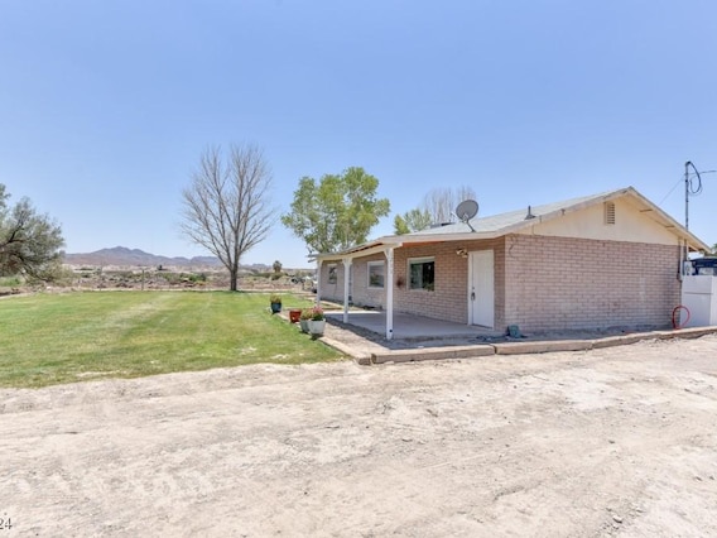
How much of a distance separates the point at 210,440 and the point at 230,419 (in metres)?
0.51

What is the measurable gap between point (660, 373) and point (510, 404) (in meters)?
3.55

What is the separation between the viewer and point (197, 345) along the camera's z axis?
7679 mm

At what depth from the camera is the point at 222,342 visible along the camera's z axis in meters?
7.99

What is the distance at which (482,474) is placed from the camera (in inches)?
122

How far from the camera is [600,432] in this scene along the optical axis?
13.2 ft

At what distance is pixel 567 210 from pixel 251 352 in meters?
8.18

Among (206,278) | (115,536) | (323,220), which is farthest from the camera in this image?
(206,278)

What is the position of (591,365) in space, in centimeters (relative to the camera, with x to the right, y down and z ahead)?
(401, 166, 710)

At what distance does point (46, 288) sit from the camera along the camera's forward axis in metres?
24.4

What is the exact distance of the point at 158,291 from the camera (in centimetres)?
2600

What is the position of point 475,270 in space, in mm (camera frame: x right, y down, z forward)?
(3163, 50, 11083)

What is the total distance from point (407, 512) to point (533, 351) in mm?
6411

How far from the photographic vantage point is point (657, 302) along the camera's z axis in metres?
12.1

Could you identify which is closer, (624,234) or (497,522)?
(497,522)

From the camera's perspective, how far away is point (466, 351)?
7571mm

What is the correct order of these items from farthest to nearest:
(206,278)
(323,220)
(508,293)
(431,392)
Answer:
(206,278)
(323,220)
(508,293)
(431,392)

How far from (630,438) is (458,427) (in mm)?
1565

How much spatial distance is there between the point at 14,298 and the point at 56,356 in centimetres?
1636

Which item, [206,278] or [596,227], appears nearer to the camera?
[596,227]

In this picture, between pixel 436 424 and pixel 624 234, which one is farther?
pixel 624 234

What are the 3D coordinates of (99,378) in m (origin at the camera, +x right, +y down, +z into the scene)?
(-3.55, 1.49, 5.38)

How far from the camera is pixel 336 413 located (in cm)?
437
